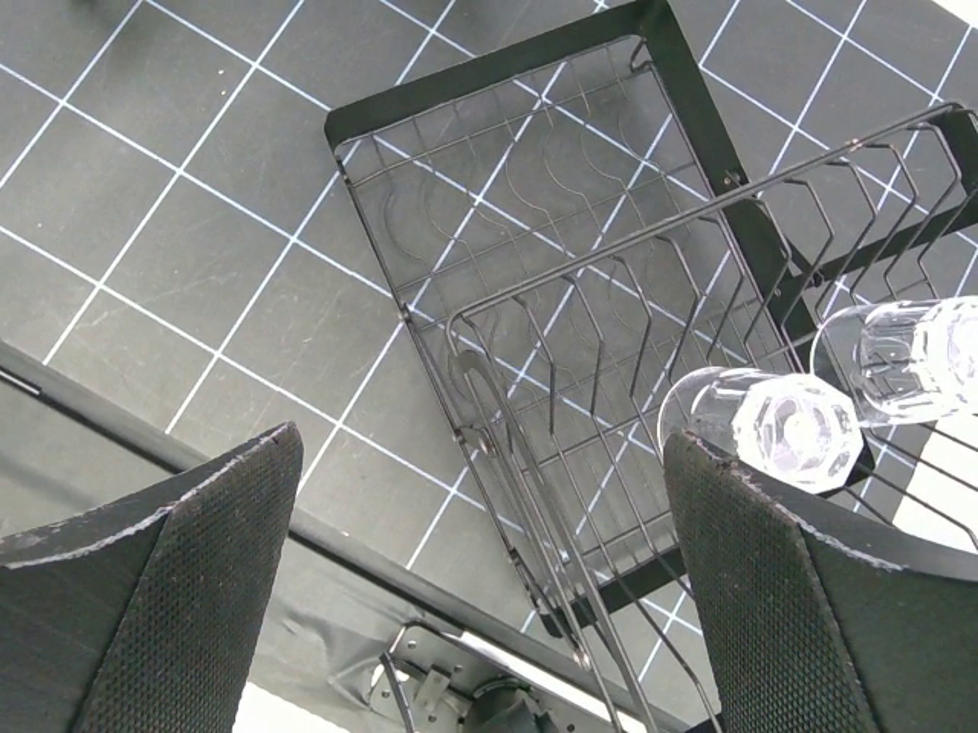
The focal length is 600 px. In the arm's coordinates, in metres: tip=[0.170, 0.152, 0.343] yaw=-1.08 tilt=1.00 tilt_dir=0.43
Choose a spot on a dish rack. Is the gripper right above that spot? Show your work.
Dish rack: pixel (572, 232)
Going straight down, the gripper lands at: (447, 439)
Gap right in the image ≈ 0.102 m
Gap up in the image ≈ 0.174 m
Image right, in the arm's axes = (cos(yaw), sin(yaw)) = (cos(-1.08), sin(-1.08)) = (0.471, -0.882)
Image up, in the arm's axes = (-sin(yaw), cos(yaw)) = (0.882, 0.471)
Move = gap right × image right + gap up × image up = 0.102 × (0.471, -0.882) + 0.174 × (0.882, 0.471) = (0.202, -0.008) m
Goal = tip + move = (0.170, 0.152) + (0.202, -0.008) = (0.372, 0.144) m
Distance to move = √(0.202² + (-0.008)²) = 0.202 m
Lined up (within 0.02 m)? 0.202 ≥ 0.02, so no
